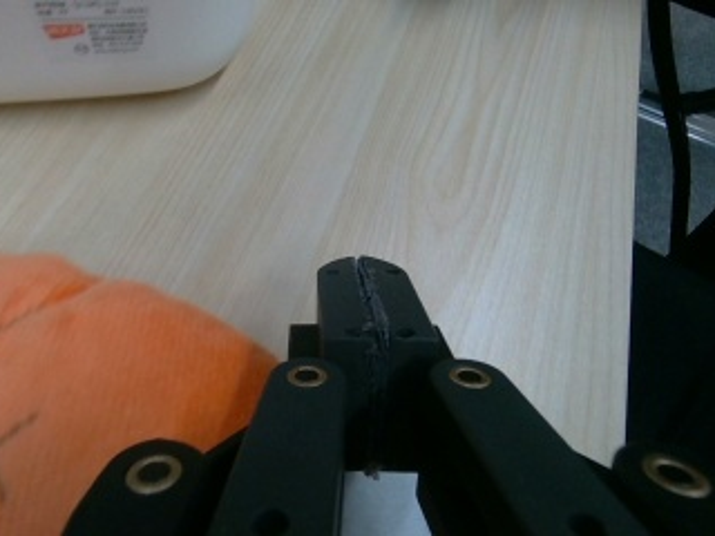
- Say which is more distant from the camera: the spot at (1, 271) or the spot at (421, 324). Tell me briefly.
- Looks like the spot at (1, 271).
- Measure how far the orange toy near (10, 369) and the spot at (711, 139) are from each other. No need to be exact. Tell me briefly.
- roughly 1.50 metres
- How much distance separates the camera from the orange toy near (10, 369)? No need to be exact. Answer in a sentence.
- It's 0.11 metres away.
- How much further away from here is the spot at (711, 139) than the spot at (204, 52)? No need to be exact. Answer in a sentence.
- The spot at (711, 139) sits 1.09 metres further back.
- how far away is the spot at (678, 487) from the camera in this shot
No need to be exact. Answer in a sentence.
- It's roughly 0.06 metres from the lens.
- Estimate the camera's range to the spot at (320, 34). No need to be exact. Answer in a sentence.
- The camera is 0.20 metres from the spot at (320, 34).
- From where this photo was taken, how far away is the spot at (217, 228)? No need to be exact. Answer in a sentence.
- I'd say 0.15 metres.
